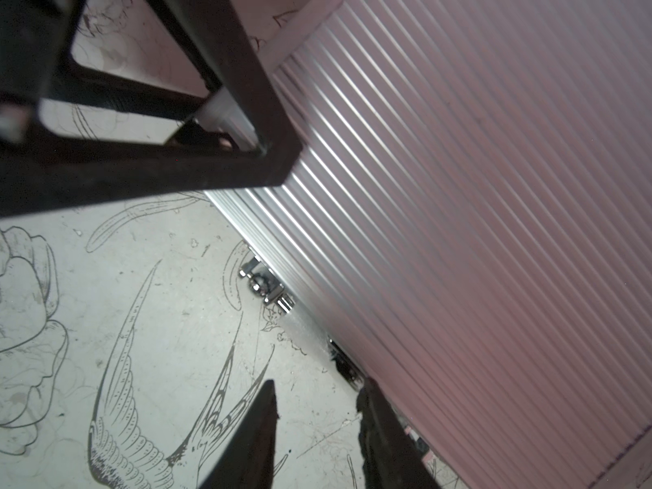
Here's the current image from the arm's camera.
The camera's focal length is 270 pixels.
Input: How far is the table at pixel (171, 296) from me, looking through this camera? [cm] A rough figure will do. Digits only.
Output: 15
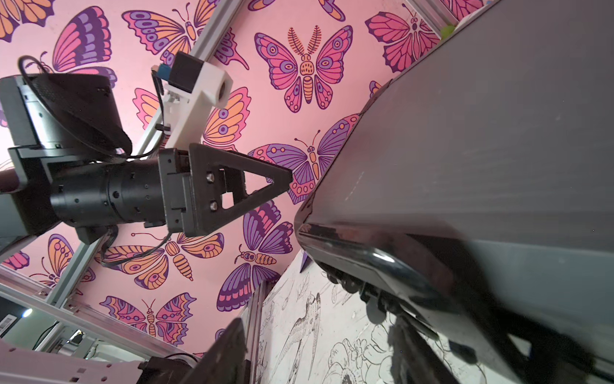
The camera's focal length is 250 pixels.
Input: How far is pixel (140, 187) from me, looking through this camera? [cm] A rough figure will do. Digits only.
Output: 21
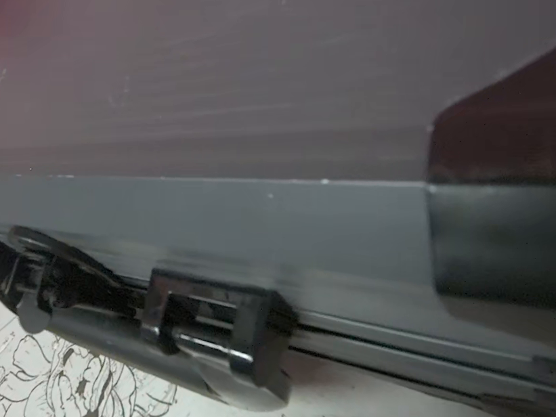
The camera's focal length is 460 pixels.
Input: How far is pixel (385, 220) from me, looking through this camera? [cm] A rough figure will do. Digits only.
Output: 8
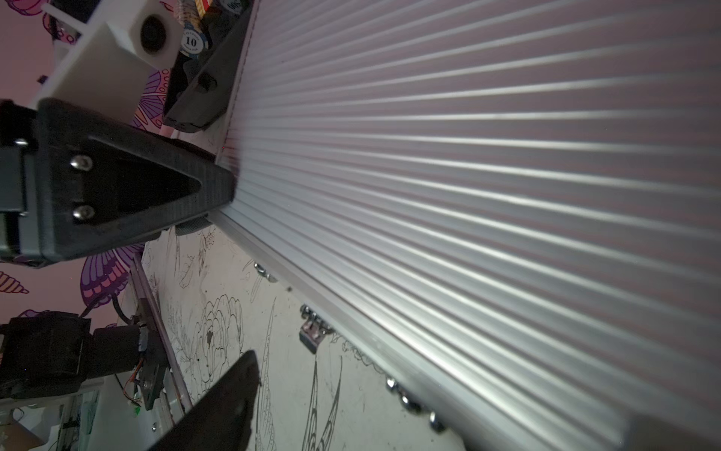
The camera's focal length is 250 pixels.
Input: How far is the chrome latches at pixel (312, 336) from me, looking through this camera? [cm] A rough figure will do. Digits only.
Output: 17
